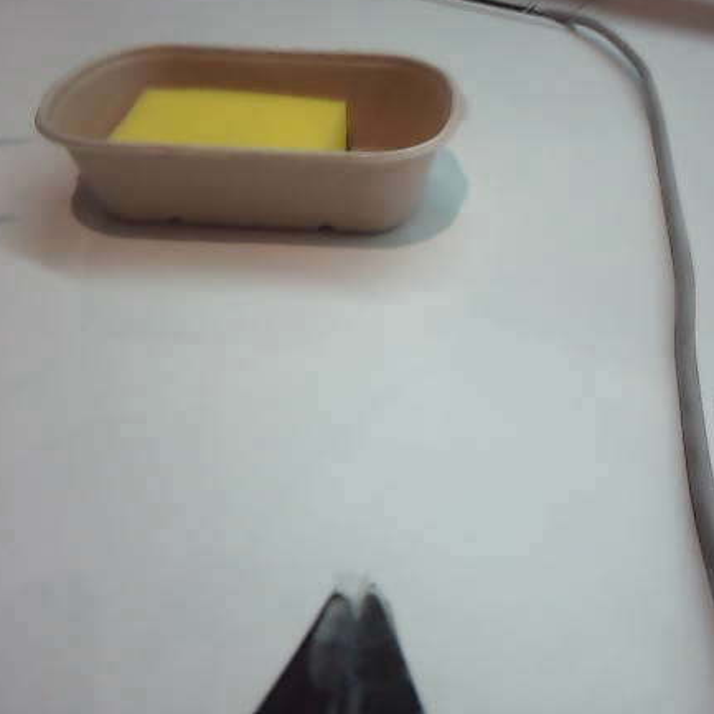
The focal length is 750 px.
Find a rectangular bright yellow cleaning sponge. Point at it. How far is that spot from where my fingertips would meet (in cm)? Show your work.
Where the fingertips would meet: at (349, 607), depth ≈ 9.6 cm
Rectangular bright yellow cleaning sponge: at (231, 119), depth ≈ 37.3 cm
Ahead = object depth - fingertip depth = 37.3 - 9.6 = 27.7 cm
Right of the fingertips ≈ -8.5 cm
Down from the fingertips ≈ -13.5 cm
Distance = sqrt(ahead^2 + right^2 + down^2) = sqrt(27.7^2 + (-8.5)^2 + (-13.5)^2) = 32.0 cm
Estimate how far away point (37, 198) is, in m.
0.371
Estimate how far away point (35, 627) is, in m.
0.207
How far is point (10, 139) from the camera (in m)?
0.414
